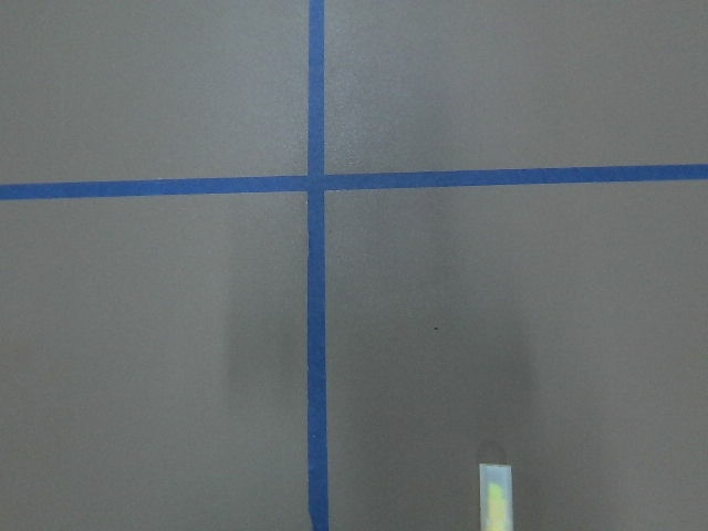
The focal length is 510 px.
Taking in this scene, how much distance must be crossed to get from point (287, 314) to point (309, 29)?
0.625 feet

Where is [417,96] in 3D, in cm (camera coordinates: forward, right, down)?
(32.3, 4.0, -10.6)

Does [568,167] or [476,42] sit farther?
[476,42]

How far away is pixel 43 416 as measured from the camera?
272mm

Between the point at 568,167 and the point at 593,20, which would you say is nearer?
the point at 568,167

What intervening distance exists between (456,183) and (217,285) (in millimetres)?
153

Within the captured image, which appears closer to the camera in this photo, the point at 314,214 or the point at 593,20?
the point at 314,214

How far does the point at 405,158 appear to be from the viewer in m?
0.312

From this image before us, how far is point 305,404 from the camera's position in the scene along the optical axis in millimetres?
274

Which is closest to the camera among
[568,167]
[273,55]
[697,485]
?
[697,485]

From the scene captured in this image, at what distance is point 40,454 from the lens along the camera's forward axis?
0.875 feet

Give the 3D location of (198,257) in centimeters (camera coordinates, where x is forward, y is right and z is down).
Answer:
(29.5, -9.0, -0.4)

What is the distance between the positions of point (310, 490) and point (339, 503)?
16mm

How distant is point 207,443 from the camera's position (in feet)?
0.880

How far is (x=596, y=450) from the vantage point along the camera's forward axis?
0.268m

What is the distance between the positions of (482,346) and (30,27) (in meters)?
0.356

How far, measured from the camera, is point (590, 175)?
309 millimetres

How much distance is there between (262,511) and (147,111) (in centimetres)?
24.5

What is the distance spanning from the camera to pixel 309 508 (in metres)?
0.260

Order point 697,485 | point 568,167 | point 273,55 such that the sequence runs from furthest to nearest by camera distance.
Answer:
point 273,55, point 568,167, point 697,485

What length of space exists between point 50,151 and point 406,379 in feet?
0.838

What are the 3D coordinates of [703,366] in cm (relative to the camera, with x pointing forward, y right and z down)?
(27.9, 19.2, 5.7)

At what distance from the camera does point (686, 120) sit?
0.319 metres
